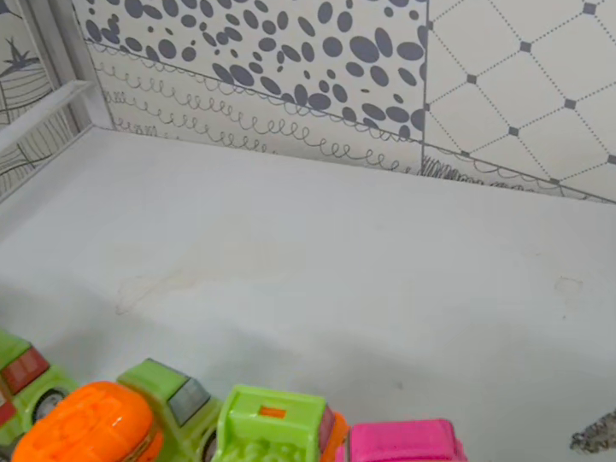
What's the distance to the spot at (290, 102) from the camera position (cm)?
49.6 cm
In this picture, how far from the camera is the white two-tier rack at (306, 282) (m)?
0.225 m
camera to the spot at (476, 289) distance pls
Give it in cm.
21.1 cm
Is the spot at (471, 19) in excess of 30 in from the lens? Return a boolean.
False
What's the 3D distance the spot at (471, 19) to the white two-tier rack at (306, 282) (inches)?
8.8 in
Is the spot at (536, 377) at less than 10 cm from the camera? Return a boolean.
False
